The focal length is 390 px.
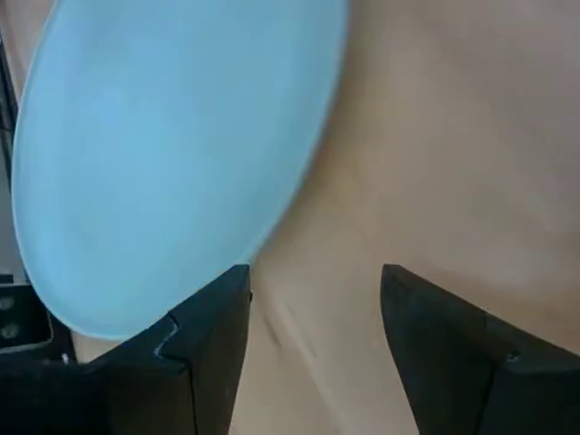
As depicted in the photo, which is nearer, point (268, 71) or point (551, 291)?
point (551, 291)

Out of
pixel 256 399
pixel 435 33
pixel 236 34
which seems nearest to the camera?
pixel 435 33

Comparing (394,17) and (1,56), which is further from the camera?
(1,56)

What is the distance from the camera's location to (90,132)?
26.2 centimetres

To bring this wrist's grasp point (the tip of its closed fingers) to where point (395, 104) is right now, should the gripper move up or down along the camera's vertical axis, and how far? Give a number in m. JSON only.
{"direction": "up", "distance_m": 0.058}

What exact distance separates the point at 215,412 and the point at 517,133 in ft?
0.362

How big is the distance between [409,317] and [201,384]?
48 mm

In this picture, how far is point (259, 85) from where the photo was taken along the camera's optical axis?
0.588 ft

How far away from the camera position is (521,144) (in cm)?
11.5

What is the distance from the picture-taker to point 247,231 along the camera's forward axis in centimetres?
16.8

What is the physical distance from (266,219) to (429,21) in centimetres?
9.4

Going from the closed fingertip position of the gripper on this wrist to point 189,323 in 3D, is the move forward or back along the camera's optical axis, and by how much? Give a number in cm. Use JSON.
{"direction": "back", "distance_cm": 3.8}

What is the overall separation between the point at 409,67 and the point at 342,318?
93 mm

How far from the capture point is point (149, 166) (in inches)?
8.62

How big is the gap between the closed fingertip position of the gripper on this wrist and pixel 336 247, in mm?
38

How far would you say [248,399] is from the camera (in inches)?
6.36

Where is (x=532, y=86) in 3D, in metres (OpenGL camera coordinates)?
(0.072, 0.039, -0.115)

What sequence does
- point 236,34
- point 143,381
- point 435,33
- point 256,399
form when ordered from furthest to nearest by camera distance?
point 236,34 > point 256,399 > point 435,33 > point 143,381

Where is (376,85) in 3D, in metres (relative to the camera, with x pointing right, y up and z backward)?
(0.032, 0.049, -0.145)

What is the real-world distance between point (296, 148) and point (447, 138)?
0.058 m

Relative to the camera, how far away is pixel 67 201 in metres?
0.264

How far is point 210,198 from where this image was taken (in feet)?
0.610

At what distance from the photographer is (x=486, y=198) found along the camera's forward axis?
11.9cm

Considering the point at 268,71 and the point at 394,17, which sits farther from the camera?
the point at 268,71

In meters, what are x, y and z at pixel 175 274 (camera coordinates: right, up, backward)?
(-0.055, -0.028, -0.191)

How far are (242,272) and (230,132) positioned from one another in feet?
0.338

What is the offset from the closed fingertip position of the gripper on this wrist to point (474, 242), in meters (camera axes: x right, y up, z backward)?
(0.045, 0.010, -0.010)
